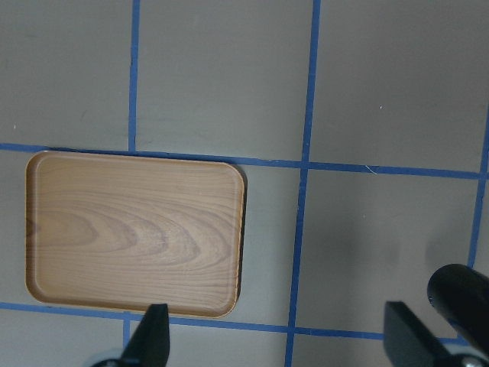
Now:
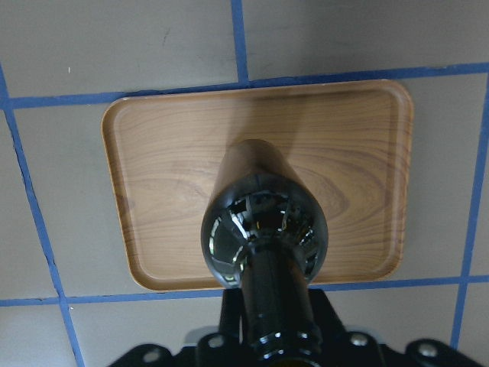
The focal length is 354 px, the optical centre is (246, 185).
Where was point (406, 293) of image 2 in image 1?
[244, 335]
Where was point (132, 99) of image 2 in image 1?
[51, 152]
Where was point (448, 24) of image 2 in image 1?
[271, 133]
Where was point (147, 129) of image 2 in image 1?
[60, 174]
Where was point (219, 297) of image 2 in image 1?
[95, 317]
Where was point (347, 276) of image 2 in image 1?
[196, 312]
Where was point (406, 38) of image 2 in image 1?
[243, 138]
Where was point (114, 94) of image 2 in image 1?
[41, 147]
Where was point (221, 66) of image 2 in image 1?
[118, 138]
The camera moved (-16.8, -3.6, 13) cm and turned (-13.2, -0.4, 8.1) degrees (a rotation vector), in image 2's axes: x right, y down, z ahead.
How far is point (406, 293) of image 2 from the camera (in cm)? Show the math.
In image 1: (244, 335)
Lens distortion: small
Without the rotation = (244, 335) rotated by (13.2, 0.4, -8.1) degrees = (261, 245)
Parallax in x = 261 − 406 = -145 px
Pixels from centre = 261 − 246 = 15 px
Depth = (focal length × move right − pixels from centre × move ahead) / parallax = (354 × (-16.8) − 15 × 13) / (-145) = (-5947.2 − 195) / (-145) = -6142.2 / (-145) = 42.4 cm
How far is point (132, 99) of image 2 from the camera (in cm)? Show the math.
In image 1: (51, 152)
Lens distortion: small
Without the rotation = (51, 152) rotated by (13.2, 0.4, -8.1) degrees = (38, 96)
Parallax in x = 38 − 132 = -94 px
Pixels from centre = 38 − 246 = -208 px
Depth = (focal length × move right − pixels from centre × move ahead) / parallax = (354 × (-16.8) − (-208) × 13) / (-94) = (-5947.2 − (-2704)) / (-94) = -3243.2 / (-94) = 34.5 cm
